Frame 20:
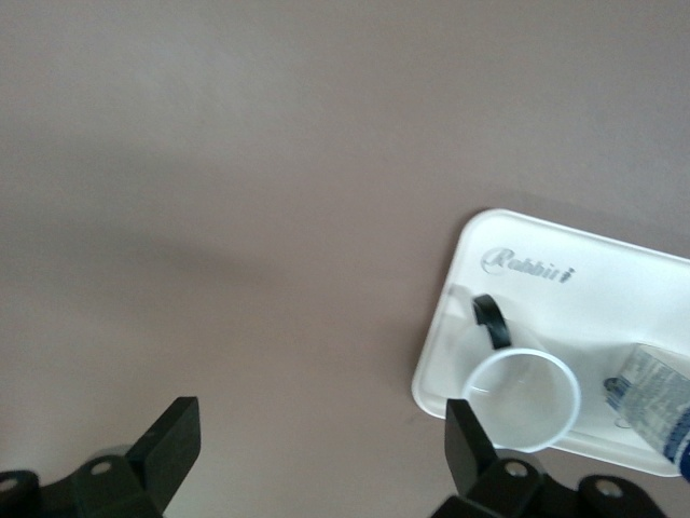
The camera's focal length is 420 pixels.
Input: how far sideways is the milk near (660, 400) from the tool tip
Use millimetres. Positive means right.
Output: 284
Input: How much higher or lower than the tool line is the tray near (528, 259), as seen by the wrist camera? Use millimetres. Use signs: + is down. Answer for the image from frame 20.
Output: -45
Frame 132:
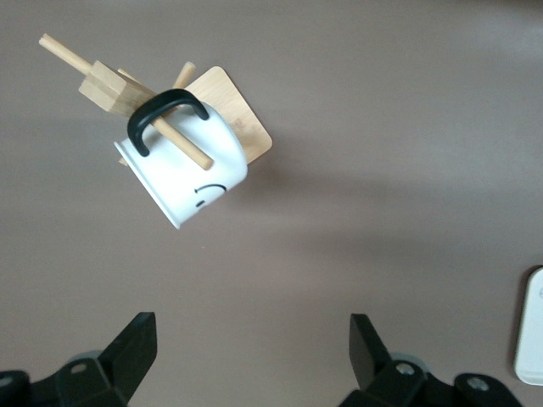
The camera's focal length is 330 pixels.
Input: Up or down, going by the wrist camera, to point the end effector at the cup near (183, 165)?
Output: up
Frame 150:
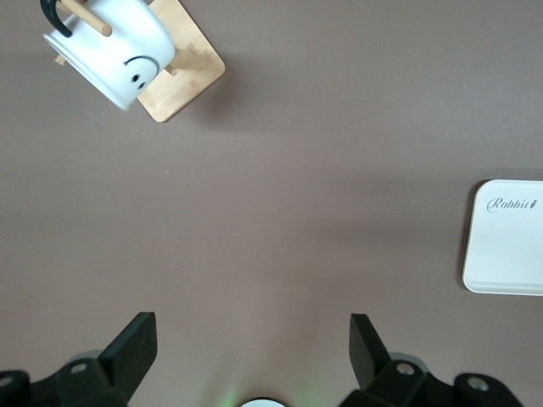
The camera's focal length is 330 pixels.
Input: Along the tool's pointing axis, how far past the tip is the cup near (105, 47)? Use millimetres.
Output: 153
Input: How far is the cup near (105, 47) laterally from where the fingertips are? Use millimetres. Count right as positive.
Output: -145
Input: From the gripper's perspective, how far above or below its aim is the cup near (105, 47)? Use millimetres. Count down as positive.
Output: -197
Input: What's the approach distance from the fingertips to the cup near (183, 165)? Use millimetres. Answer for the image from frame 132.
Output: 116
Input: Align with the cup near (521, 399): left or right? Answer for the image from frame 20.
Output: right
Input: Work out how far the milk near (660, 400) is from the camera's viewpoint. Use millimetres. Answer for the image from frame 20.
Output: 364
